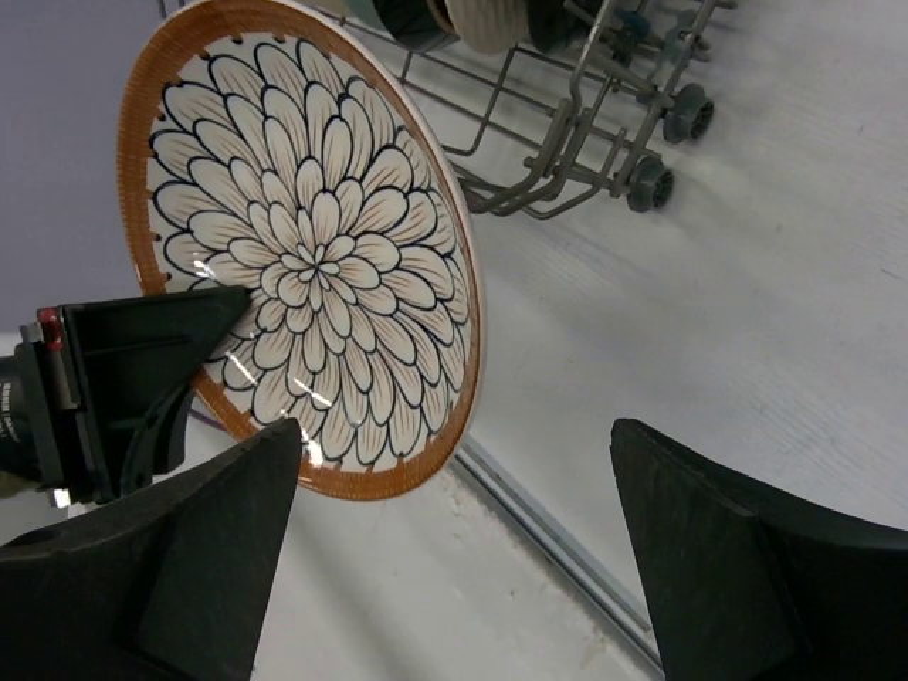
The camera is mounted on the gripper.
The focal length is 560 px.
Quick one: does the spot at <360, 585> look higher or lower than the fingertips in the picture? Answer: lower
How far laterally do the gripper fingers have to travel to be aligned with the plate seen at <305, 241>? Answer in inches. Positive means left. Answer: 2.7
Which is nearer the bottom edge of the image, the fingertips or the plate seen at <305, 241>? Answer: the fingertips
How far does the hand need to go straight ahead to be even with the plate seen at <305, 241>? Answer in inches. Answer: 4.9
